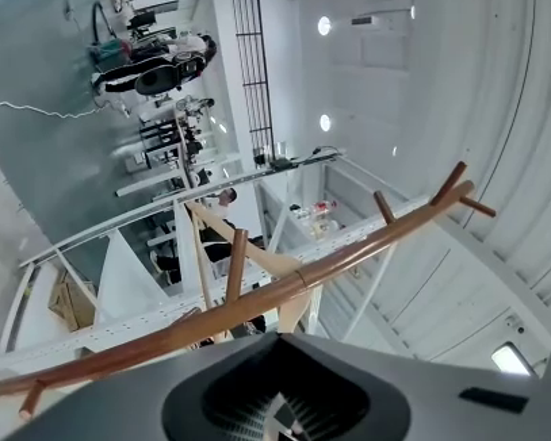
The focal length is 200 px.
The coat rack located at x=251, y=302 is how far from the surface at x=206, y=92?
(A) 5.2 m
(B) 3.0 m
(C) 1.8 m
(D) 1.0 m
A

Does the coat rack located at x=251, y=302 appear closer to the camera than the surface at x=379, y=334 in this picture?
(A) No
(B) Yes
B

How far from the surface at x=224, y=62 is the surface at x=379, y=334?
(A) 11.8 m
(B) 3.1 m
(C) 6.0 m
(D) 1.6 m
C

How far into the scene is the surface at x=452, y=241, counting from the camera?
(A) 0.6 m
(B) 1.3 m
B

